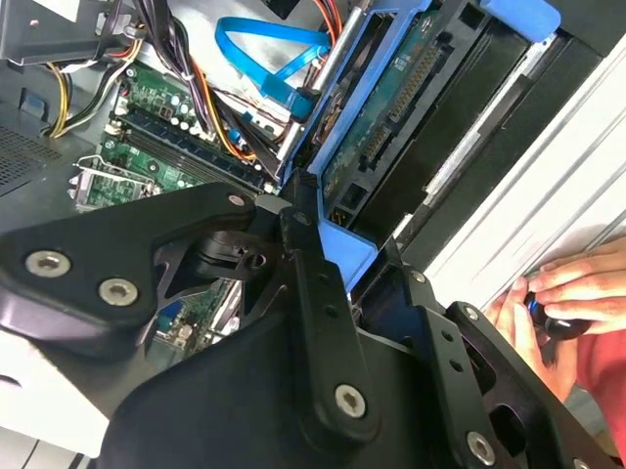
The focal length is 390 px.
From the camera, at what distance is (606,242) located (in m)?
0.403

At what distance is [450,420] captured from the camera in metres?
0.071

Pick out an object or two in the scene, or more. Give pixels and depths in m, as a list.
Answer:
- disk [392, 106]: 0.129 m

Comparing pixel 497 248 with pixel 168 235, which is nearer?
pixel 168 235

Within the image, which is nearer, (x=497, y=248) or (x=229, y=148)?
(x=229, y=148)

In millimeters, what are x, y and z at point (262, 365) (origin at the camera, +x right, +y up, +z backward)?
(-9, -25, -73)

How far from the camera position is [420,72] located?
0.123 metres

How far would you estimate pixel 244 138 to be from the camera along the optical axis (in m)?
0.300

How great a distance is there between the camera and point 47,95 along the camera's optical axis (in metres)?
0.354

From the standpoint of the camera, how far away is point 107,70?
1.081 feet

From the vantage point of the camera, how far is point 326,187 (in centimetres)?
15.4

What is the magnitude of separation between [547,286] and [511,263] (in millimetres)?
42

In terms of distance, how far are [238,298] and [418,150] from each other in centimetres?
25.9

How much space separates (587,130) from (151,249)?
40.5 cm

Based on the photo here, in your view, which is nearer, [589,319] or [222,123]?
[222,123]

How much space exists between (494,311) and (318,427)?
16.88 inches

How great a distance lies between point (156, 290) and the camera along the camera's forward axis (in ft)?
0.241

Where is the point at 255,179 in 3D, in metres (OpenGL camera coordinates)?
(-0.051, 0.048, -0.356)
